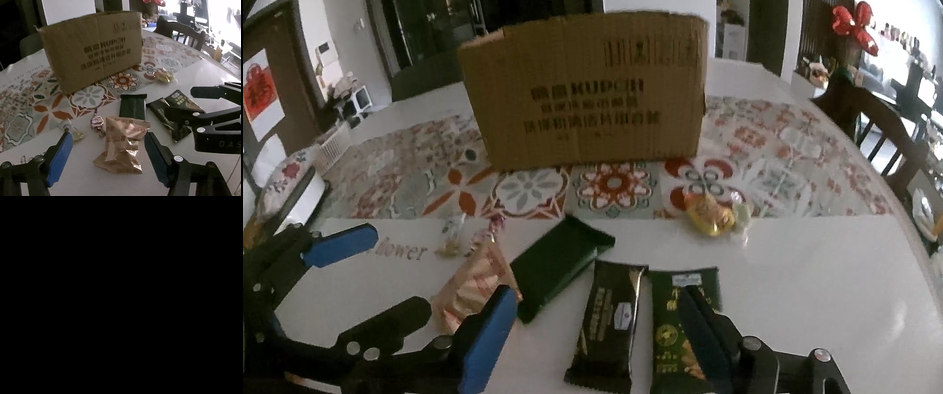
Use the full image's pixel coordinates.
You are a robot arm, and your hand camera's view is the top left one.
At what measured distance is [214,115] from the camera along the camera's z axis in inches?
3.51

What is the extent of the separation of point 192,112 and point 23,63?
2.192 ft

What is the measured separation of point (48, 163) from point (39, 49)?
2.371ft

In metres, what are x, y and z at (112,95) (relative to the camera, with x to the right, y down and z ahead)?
(-0.016, -0.005, 0.262)

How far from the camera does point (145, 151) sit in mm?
171

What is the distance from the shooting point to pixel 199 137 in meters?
0.079

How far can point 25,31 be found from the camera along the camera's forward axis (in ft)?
3.331

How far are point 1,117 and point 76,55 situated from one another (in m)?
0.267

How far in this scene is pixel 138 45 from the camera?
0.301 metres

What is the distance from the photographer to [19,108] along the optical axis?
0.798 ft

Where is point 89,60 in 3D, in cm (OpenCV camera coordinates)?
(-6.2, -7.9, 24.5)

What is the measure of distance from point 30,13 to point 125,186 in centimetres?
167.2

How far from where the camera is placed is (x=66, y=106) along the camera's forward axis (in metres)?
0.244

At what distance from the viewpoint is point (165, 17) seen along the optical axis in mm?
2637

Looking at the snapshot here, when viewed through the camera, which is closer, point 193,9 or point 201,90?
point 201,90

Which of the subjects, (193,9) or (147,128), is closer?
(147,128)

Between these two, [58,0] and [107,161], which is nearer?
[107,161]
